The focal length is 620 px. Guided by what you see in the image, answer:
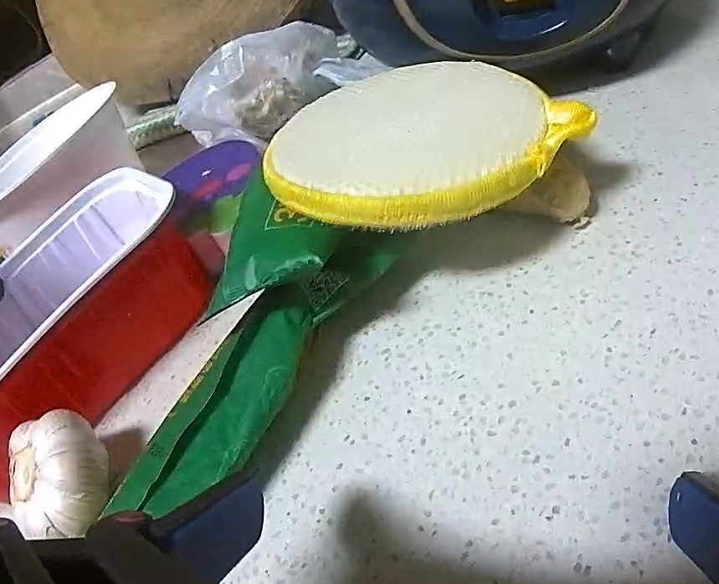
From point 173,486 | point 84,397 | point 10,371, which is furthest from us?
point 84,397

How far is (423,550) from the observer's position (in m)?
0.164

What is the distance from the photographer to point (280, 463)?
208 millimetres

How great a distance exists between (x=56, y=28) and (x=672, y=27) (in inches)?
22.55

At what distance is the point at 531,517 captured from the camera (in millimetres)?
158

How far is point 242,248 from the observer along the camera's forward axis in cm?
22.3

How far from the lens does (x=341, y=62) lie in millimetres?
347

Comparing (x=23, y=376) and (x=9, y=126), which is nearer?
(x=23, y=376)

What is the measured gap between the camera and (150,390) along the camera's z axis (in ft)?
0.877

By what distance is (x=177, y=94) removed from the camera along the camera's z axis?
0.536 m

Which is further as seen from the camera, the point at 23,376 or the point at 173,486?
the point at 23,376

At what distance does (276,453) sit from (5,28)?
0.680 metres

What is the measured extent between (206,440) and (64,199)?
234mm

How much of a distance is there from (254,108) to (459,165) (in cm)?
17.5

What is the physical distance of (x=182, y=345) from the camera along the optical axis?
281 millimetres

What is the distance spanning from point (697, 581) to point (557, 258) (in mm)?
131

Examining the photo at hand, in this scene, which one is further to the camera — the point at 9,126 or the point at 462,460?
the point at 9,126

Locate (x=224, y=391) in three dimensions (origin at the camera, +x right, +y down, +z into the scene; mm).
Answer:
(-46, 33, 208)

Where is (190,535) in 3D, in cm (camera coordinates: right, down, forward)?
(-3.0, 4.1, 10.0)

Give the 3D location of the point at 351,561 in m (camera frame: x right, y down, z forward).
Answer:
(-0.004, 0.078, 0.170)

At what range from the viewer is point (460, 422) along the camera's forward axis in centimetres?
19.1

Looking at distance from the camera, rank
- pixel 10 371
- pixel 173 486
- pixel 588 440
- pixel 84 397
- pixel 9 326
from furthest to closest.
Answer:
pixel 9 326, pixel 84 397, pixel 10 371, pixel 173 486, pixel 588 440

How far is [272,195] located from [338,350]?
2.53 inches
